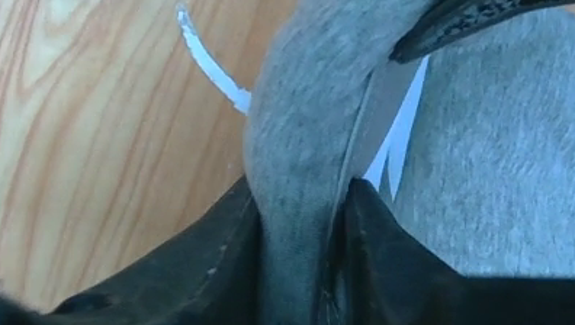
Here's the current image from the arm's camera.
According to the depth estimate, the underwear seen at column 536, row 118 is 171 mm from the camera.
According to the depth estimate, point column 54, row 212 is 141 mm from the camera.
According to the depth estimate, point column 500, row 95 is 167 mm from the camera.
